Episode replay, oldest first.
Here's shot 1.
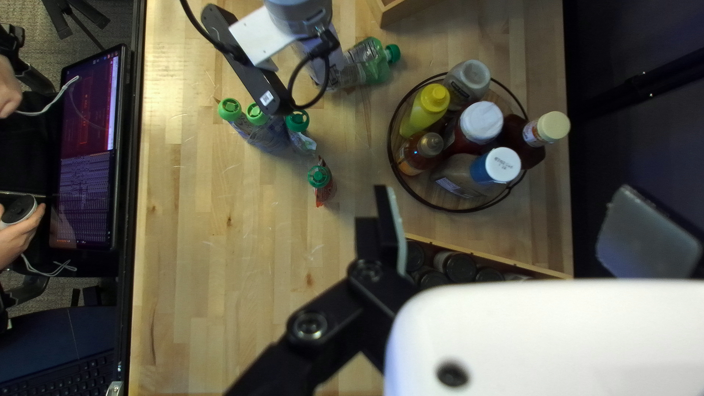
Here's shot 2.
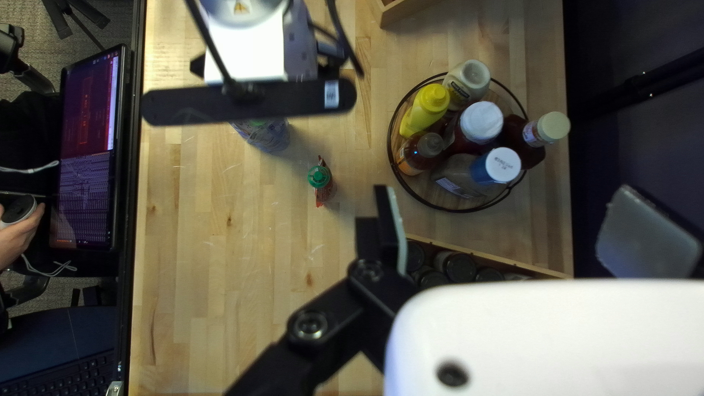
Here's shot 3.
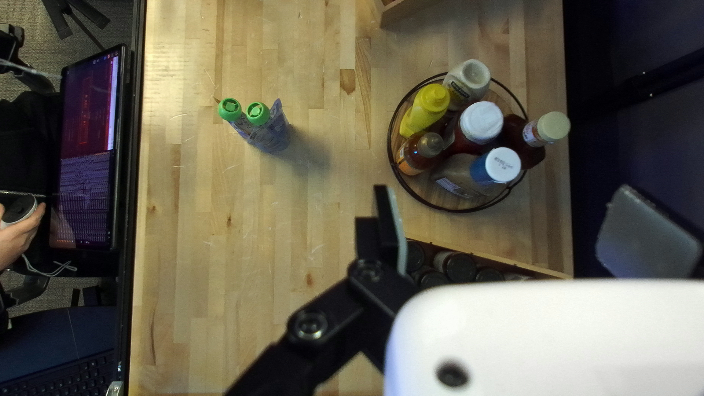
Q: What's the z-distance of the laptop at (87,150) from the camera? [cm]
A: 70.8
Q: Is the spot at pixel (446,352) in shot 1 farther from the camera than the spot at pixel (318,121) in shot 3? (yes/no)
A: no
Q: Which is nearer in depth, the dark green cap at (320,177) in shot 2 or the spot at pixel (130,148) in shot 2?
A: dark green cap at (320,177) in shot 2
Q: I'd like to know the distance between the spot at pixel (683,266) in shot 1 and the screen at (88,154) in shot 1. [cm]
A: 82.4
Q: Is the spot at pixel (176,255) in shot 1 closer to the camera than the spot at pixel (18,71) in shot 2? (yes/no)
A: yes
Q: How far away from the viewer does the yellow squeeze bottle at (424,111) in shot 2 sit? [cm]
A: 53.9
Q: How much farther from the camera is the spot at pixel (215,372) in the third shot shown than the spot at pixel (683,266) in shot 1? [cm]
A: 53.7
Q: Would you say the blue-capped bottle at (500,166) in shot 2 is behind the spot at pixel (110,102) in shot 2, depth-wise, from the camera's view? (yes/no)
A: no
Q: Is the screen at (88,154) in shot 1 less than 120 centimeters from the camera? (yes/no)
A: yes
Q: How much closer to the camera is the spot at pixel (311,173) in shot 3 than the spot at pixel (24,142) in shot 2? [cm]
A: 18.2
